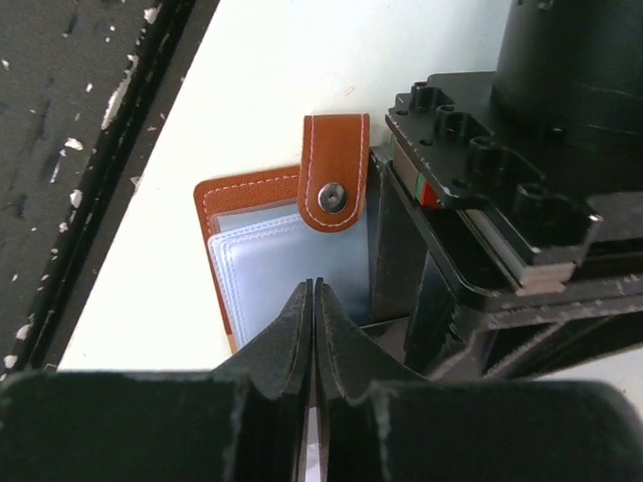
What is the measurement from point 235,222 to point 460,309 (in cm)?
8.9

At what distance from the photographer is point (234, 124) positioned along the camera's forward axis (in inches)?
5.69

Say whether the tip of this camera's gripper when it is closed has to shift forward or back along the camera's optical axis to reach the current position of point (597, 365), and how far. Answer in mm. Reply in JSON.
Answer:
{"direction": "forward", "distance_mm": 62}

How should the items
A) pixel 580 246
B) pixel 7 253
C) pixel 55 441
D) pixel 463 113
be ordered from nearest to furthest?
pixel 55 441 → pixel 580 246 → pixel 463 113 → pixel 7 253

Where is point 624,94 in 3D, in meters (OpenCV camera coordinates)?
(0.057, -0.027, 0.081)

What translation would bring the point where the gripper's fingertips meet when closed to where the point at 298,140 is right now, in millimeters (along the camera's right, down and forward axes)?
(-5, -52, 1)

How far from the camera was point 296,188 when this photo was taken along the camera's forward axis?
0.152 metres

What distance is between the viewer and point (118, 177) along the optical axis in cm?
14.3

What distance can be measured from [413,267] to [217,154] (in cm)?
7.6

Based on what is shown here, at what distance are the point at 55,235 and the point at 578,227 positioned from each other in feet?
0.491

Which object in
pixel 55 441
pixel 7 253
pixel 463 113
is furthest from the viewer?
pixel 7 253

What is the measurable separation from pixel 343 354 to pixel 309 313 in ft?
0.091

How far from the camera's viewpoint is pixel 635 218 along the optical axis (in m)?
0.078

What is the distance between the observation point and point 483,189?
8.7 centimetres

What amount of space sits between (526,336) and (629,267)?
0.094ft

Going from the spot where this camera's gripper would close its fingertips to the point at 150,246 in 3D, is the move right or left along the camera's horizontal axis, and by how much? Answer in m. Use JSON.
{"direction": "left", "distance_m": 0.057}

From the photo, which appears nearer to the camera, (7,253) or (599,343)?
(599,343)

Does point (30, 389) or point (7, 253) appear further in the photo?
point (7, 253)

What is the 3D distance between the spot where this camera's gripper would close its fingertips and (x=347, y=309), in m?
0.023

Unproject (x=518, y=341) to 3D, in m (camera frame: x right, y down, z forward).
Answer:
(0.049, 0.025, 0.107)

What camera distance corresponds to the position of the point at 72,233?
0.475 feet

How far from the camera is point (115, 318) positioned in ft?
0.518

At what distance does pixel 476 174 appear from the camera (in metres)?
0.091

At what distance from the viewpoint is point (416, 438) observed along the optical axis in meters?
0.030

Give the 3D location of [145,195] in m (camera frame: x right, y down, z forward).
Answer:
(-0.060, -0.016, 0.147)

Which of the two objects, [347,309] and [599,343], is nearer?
[599,343]

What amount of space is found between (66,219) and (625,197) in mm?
153
